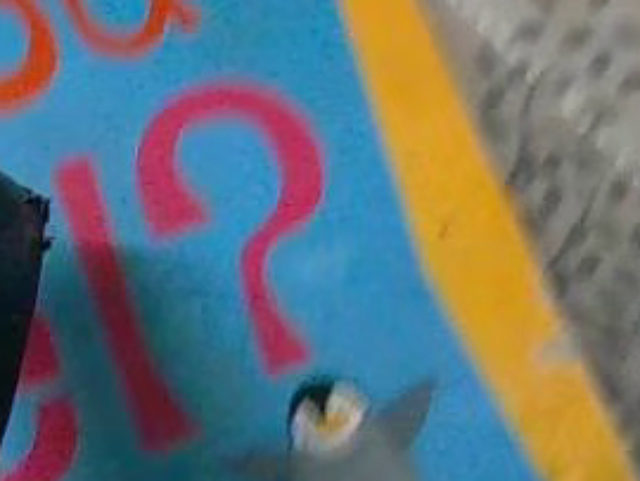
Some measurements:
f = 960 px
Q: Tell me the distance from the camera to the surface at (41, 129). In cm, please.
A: 11.7 centimetres
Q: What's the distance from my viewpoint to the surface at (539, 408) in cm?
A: 11.9 centimetres
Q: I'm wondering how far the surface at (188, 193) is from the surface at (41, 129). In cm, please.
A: 2.0 centimetres
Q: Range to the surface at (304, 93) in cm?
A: 12.5 centimetres
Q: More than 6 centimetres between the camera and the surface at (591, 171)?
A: yep
